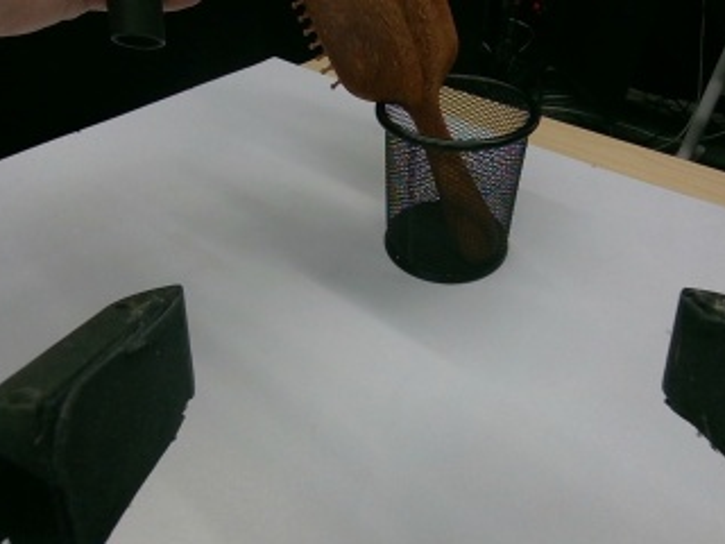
- the surface at column 467, row 300 camera range: 29.5 centimeters
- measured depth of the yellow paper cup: not found
- depth reading for the surface at column 531, row 191: 37.7 centimeters
- pixel of the cup: column 458, row 180
